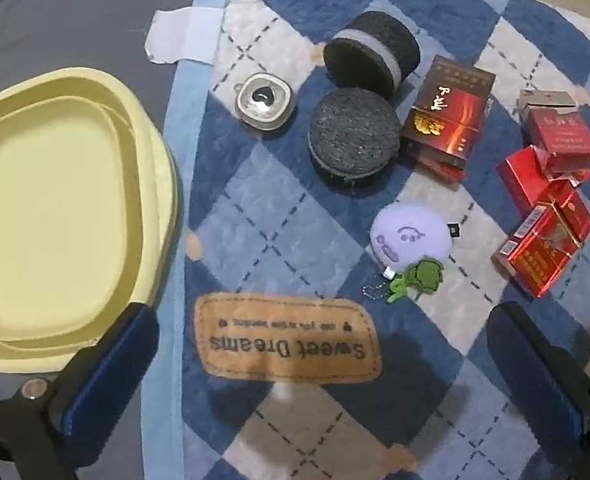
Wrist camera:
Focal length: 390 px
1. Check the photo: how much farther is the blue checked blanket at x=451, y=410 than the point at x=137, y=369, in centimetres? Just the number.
17
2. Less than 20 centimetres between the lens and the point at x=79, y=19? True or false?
false
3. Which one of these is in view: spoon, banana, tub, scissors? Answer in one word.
Tub
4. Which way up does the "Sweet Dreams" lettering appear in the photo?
Upside down
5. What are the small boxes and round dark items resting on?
They are on a blue and white checked fabric with a light blue edge.
